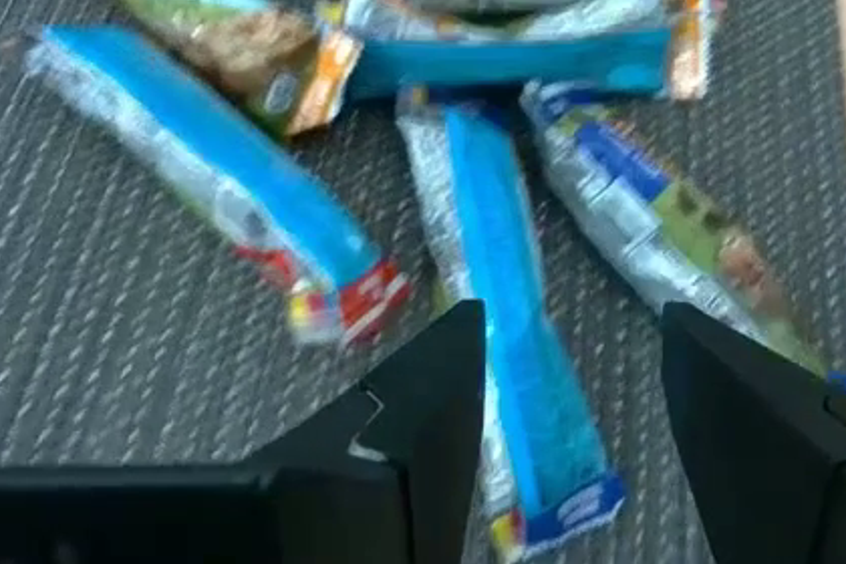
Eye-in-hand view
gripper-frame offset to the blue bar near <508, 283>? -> left 0.5 inches, down 0.9 inches, forward 2.5 inches
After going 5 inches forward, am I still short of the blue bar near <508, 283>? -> nope
